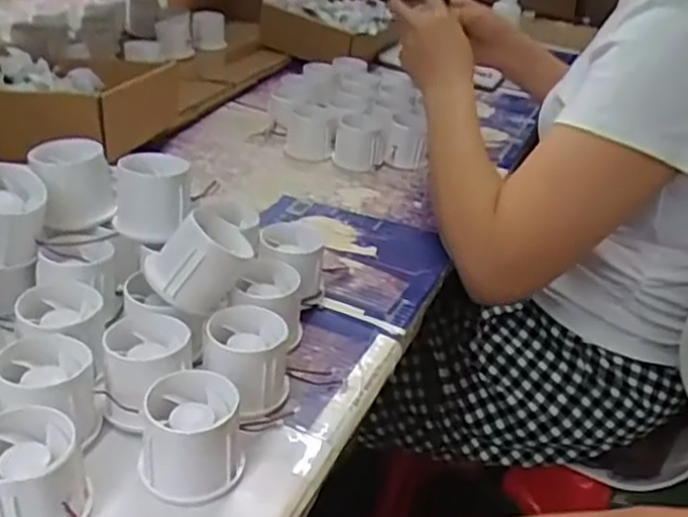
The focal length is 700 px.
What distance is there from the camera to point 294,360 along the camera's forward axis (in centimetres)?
49.7

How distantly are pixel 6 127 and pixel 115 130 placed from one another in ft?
0.523

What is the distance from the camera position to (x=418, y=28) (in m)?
0.774

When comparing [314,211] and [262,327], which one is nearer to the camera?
[262,327]

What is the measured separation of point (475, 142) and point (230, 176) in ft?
0.884

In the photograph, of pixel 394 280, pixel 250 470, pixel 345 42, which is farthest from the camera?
pixel 345 42

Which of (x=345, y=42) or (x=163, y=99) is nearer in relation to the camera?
(x=163, y=99)

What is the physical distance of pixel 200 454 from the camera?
392mm

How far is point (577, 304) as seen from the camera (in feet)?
2.395

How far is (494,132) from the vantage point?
3.144 feet

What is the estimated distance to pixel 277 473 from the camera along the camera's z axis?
409mm

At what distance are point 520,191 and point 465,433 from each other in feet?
1.062

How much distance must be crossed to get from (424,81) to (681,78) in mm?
272

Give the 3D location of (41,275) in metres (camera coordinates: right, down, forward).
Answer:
(-0.204, 0.011, 0.472)

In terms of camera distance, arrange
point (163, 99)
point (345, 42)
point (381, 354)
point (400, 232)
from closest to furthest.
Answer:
point (381, 354) → point (400, 232) → point (163, 99) → point (345, 42)

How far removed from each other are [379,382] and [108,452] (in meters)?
0.187

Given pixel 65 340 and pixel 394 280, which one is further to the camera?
pixel 394 280

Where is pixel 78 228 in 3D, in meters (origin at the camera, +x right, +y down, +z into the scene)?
(-0.191, -0.021, 0.503)

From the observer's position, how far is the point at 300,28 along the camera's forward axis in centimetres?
110.1

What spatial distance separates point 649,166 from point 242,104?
555 millimetres

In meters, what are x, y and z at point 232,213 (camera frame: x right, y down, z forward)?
(-0.093, -0.038, 0.585)

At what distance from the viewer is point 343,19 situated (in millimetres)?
1119

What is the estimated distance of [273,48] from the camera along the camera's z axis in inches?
46.43
